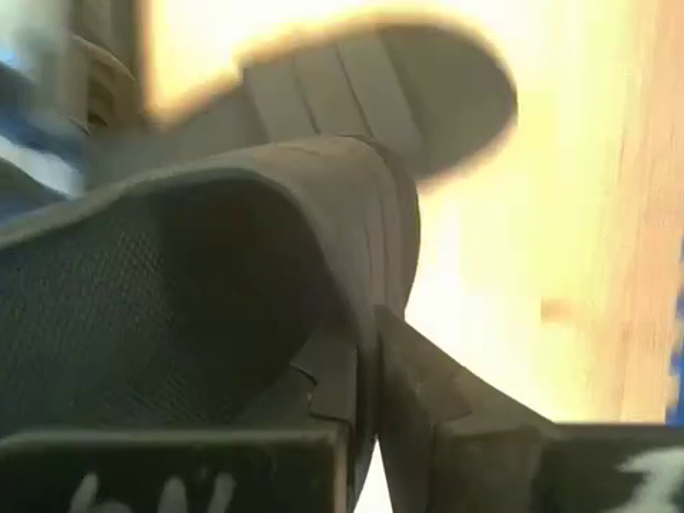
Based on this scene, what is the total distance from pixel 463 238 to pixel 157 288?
7.79 inches

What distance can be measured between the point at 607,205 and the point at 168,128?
246 mm

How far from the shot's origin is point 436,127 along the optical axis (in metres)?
0.234

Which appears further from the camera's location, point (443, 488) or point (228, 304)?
point (228, 304)

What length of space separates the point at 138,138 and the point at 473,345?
8.84 inches

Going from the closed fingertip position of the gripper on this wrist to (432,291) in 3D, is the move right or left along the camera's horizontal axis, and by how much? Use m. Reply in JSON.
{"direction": "right", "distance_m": 0.047}

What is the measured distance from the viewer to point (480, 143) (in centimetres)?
24.0

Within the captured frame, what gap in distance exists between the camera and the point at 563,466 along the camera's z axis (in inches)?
1.38

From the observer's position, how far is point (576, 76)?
0.834 feet

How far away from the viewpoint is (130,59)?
267mm

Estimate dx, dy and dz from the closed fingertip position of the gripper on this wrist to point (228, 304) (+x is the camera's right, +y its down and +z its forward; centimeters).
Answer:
(-3.5, -0.5, 0.9)

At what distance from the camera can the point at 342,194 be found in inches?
4.32

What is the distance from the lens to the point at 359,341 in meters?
0.085

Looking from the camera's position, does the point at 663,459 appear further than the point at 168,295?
No

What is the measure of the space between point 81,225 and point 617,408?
291 mm

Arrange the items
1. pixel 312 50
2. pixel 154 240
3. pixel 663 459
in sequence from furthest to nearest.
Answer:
1. pixel 312 50
2. pixel 154 240
3. pixel 663 459

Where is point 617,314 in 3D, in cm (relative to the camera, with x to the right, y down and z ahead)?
(15.5, 3.2, 26.4)

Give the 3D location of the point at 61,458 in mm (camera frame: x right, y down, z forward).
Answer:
(-22, 16, 34)

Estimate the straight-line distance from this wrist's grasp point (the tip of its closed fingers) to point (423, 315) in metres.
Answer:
0.171

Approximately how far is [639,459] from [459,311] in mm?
242

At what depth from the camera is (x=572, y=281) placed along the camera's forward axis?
265 mm

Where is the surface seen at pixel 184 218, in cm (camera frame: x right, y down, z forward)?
(-3.7, -0.9, 10.7)

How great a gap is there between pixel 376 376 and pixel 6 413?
75 millimetres

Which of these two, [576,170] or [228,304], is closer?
[228,304]

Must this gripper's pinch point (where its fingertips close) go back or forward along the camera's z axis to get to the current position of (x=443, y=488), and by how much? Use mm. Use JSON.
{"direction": "back", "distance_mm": 56}

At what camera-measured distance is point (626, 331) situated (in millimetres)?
264

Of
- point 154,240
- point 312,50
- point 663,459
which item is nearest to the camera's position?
point 663,459
